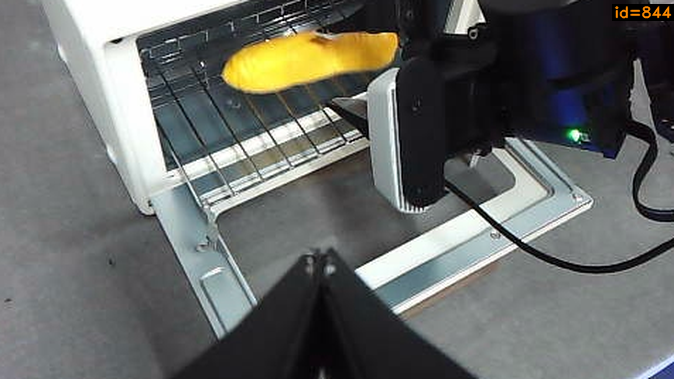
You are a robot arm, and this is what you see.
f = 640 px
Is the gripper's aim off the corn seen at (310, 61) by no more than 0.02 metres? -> nope
